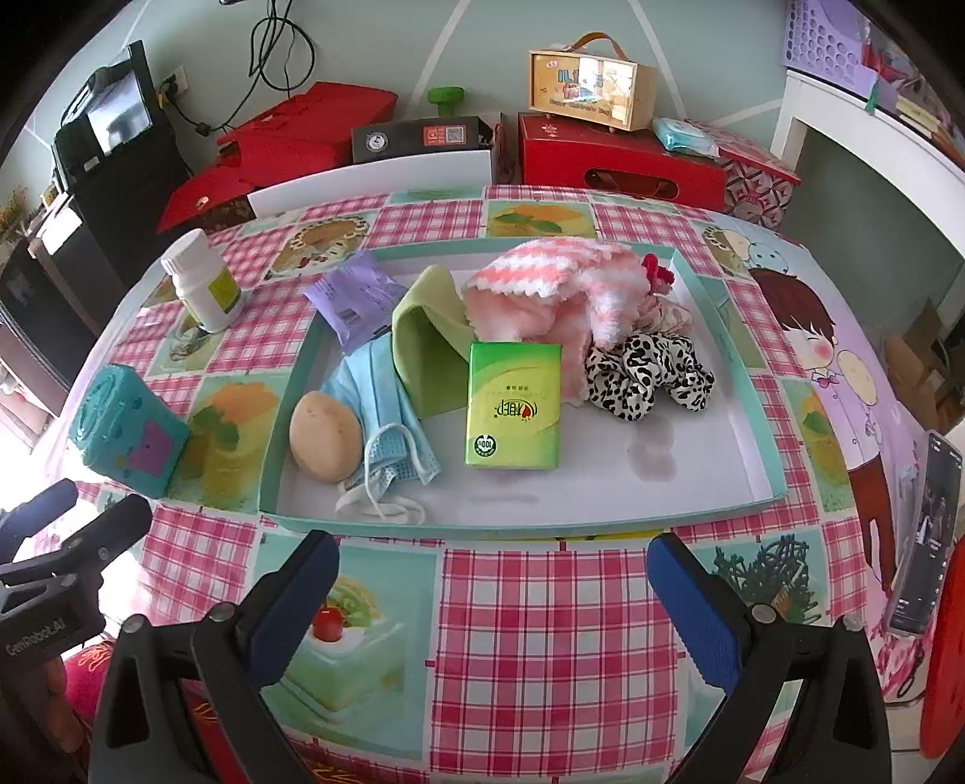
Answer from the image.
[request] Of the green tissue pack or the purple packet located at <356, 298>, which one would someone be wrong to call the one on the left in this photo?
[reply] The green tissue pack
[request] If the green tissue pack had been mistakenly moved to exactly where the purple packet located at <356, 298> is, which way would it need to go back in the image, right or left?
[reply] Right
